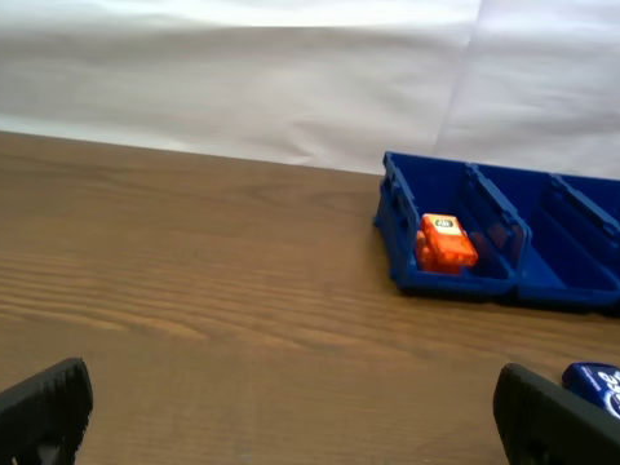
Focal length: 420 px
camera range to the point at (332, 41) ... 54 cm
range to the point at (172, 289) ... 35 cm
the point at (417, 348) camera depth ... 34 cm
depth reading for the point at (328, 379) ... 30 cm
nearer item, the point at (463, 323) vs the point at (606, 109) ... the point at (463, 323)
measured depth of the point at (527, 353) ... 35 cm
